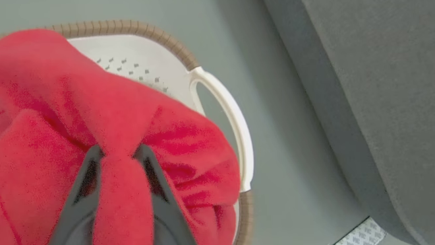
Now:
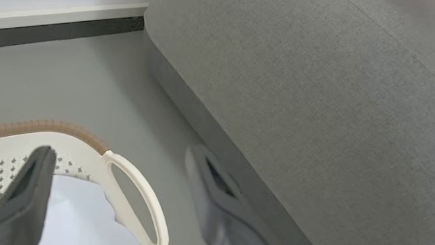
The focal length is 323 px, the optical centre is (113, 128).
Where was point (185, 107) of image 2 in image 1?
[279, 10]
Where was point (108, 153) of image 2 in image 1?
[197, 70]
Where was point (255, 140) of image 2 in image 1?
[362, 68]
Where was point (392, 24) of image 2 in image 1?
out of view
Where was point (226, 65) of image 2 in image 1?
out of view
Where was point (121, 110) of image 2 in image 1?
[199, 3]
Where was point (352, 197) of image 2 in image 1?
out of view
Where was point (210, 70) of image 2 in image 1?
out of view
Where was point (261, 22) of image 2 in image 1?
out of view
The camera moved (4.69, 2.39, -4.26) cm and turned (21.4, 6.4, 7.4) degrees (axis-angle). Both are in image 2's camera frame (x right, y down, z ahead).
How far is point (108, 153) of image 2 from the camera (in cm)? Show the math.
Match in image 1: (197, 70)
Lens distortion: small
Without the rotation = (197, 70) rotated by (-21.4, -6.4, -7.4) degrees = (159, 184)
Parallax in x = 159 - 108 = 51 px
Pixels from centre = 159 - 113 = 46 px
Depth = (focal length * move right - pixels from centre * move ahead) / parallax = (323 * 4.69 - 46 * (-4.26)) / 51 = (1514.87 - (-195.96)) / 51 = 1710.83 / 51 = 33.5 cm
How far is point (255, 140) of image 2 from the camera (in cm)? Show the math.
Match in image 1: (362, 68)
Lens distortion: too large to triangulate
Estimated depth ≈ 44.4 cm
